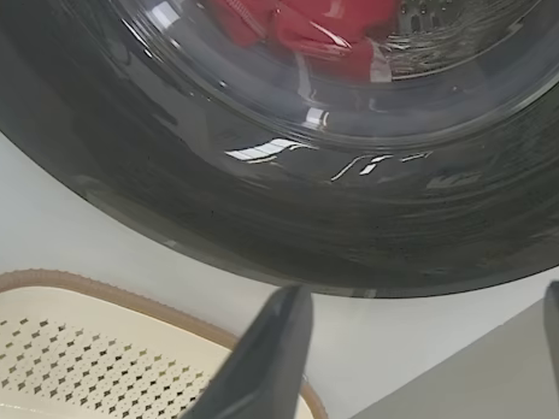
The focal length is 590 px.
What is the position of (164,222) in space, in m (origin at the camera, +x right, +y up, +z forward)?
(-0.072, -0.011, 0.418)

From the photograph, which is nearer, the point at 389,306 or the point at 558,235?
the point at 558,235

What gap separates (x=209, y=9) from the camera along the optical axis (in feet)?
1.451

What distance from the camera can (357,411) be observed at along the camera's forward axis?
586mm

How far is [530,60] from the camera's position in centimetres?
35.2

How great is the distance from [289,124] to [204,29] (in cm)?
8.6

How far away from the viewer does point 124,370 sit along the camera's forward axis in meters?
0.547

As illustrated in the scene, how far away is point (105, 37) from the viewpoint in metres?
0.372

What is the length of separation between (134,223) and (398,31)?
23.7 centimetres

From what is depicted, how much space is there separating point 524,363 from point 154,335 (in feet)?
2.783

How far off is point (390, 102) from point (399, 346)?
0.224 m

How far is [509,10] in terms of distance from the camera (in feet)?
1.240

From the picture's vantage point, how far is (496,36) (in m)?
0.386

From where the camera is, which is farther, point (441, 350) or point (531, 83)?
point (441, 350)

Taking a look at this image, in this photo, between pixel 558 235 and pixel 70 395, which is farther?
pixel 70 395

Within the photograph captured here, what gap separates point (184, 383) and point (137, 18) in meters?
0.318

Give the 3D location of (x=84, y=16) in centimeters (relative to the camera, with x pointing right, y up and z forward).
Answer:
(-10.4, 10.6, 36.7)

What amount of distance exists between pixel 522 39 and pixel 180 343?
366mm

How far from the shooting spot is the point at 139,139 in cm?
39.1

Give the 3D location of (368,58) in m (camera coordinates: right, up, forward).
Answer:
(0.069, 0.115, 0.458)

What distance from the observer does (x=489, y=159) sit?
35.9 cm
